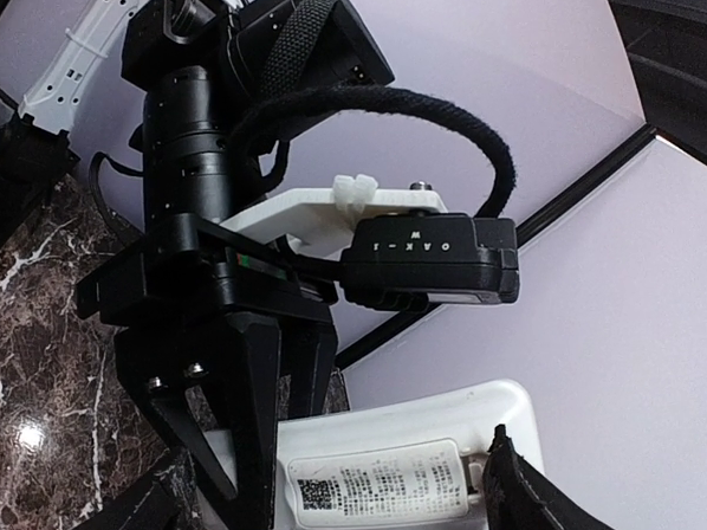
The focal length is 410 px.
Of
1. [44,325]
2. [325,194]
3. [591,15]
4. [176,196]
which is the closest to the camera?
[325,194]

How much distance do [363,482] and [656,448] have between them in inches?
23.65

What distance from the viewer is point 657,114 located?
1.362 m

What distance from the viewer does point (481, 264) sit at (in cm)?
10.5

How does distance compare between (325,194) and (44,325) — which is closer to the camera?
(325,194)

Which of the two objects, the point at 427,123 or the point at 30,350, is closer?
the point at 30,350

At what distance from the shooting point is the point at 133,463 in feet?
1.183

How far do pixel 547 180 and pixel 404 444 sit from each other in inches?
32.84

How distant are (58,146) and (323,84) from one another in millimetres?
366

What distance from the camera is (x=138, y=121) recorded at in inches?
21.40

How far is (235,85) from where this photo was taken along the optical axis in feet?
0.514

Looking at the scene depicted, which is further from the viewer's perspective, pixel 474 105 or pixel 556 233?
pixel 556 233

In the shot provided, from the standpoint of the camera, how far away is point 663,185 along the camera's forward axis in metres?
0.673

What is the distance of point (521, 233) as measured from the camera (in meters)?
0.840

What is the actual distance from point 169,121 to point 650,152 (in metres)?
0.976

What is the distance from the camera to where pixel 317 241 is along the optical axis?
5.84 inches

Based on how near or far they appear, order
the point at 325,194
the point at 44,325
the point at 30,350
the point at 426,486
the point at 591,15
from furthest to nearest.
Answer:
the point at 591,15 → the point at 44,325 → the point at 30,350 → the point at 325,194 → the point at 426,486

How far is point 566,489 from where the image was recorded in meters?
0.502

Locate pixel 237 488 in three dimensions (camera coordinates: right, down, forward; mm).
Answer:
(-39, 75, 119)

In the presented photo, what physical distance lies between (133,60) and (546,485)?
238mm

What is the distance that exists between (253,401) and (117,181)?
62.3 centimetres

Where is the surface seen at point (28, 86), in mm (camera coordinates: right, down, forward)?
(-533, -296, 473)

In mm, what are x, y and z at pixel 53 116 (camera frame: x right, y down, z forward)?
(-309, -155, 320)
